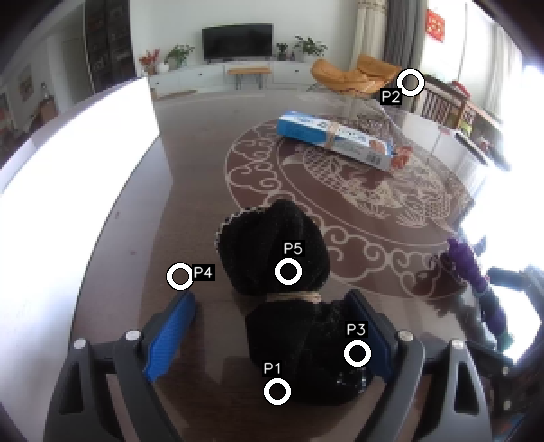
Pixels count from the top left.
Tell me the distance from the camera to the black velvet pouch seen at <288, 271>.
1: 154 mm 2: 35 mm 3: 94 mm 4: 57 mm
3
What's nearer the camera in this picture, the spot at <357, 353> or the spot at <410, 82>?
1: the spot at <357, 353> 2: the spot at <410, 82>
1
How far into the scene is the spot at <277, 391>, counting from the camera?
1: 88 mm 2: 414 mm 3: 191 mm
1
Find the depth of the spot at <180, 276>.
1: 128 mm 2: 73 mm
1
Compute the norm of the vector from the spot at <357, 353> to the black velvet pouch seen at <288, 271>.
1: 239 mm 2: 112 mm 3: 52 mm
3
